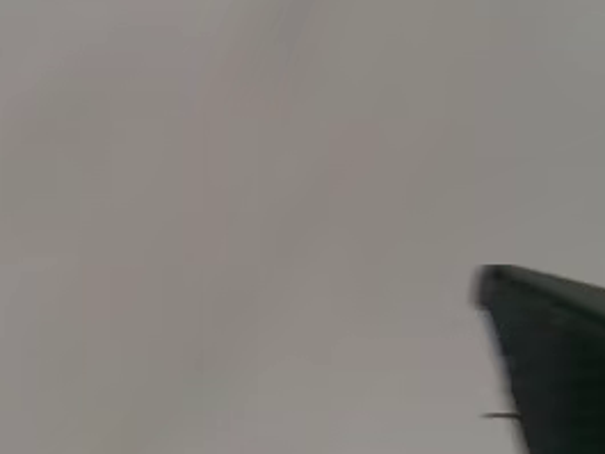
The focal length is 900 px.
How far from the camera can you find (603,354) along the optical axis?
7.9 cm

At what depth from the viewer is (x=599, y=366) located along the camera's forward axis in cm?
8.0

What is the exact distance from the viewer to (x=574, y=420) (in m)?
0.084

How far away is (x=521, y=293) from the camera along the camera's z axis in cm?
9.5
